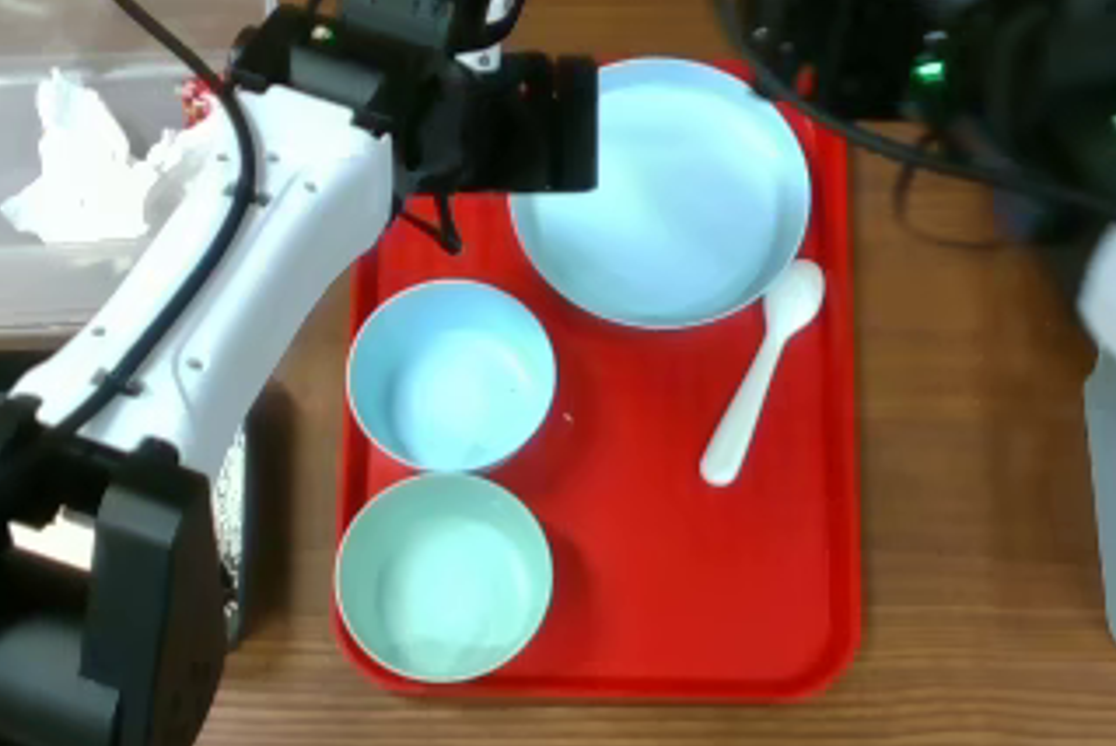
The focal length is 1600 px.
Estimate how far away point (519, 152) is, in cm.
78.5
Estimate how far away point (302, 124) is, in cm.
58.9
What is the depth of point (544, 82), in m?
0.777
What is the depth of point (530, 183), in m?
0.786
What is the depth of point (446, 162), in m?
0.665
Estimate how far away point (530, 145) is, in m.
0.784
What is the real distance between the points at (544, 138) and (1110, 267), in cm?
32.6
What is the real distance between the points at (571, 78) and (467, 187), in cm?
7.6
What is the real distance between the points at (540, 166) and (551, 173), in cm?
0.6
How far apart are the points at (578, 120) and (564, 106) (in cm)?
1.0
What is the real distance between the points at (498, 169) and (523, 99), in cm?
3.6
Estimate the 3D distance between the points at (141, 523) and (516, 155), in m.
0.371
